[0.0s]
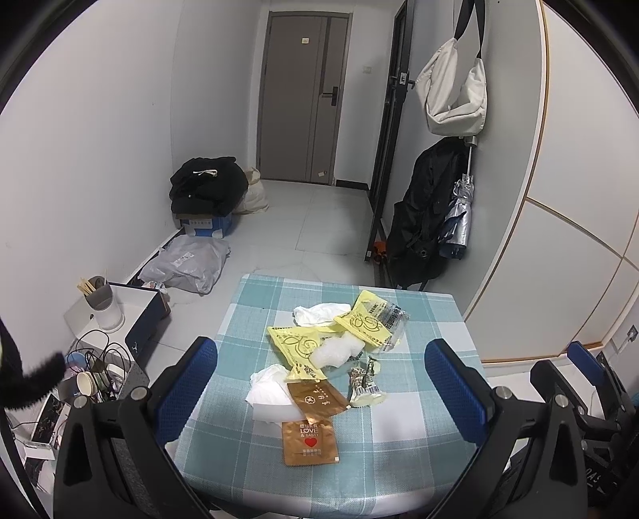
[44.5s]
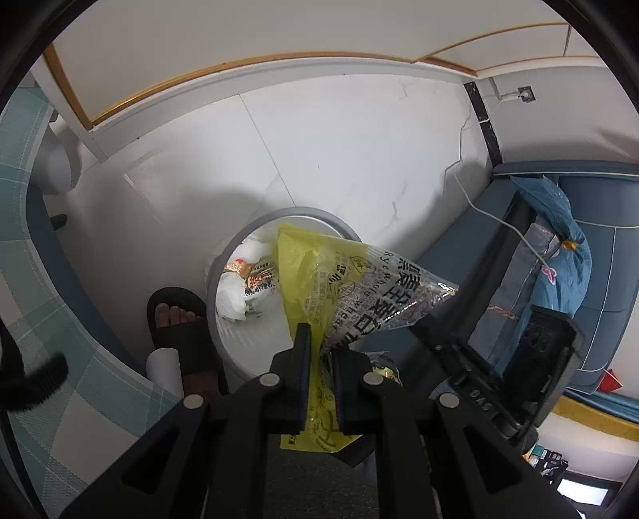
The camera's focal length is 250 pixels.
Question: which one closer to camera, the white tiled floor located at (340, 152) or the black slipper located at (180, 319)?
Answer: the black slipper

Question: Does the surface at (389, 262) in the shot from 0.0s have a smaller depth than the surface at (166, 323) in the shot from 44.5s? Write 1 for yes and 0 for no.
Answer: 0

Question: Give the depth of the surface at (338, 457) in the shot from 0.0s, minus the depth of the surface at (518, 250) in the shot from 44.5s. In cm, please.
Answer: -20.4 centimeters

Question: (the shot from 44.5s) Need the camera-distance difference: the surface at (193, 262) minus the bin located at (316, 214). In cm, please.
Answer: ~13.7 centimeters

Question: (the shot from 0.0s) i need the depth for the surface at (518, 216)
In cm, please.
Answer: ~37.8 centimeters

